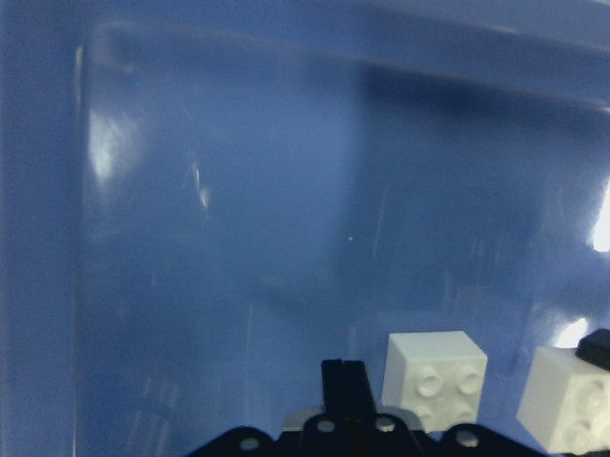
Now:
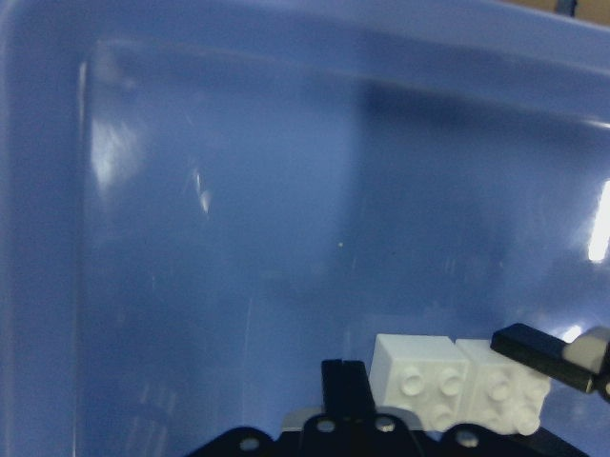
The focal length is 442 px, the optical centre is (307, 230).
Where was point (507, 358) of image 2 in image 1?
moved
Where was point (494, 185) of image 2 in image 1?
[507, 173]
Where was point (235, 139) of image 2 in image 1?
[237, 128]
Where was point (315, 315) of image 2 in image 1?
[324, 313]
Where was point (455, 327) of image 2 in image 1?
[470, 324]
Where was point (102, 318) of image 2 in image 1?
[101, 317]
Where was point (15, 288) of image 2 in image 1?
[8, 281]
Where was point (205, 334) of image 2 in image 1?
[208, 334]
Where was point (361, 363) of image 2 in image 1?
on the gripper
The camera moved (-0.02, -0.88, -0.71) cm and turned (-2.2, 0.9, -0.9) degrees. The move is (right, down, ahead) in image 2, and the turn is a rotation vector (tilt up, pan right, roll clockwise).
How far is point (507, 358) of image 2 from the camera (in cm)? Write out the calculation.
Same point in image 1: it moved, so can't triangulate
Depth by eye ≈ 17.7 cm
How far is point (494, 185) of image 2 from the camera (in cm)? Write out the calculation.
Same point in image 1: (507, 173)
Lens distortion: small
Without the rotation = (507, 173) rotated by (2.2, -0.9, 0.9) degrees = (501, 159)
Disparity in y = 159 - 185 = -26 px
Pixels from centre = 159 - 230 = -71 px
Depth = (focal length * move down - pixels from centre * move ahead) / disparity = (442 * (-0.88) - (-71) * (-0.71)) / (-26) = (-388.96 - 50.41) / (-26) = -439.37 / (-26) = 16.9 cm
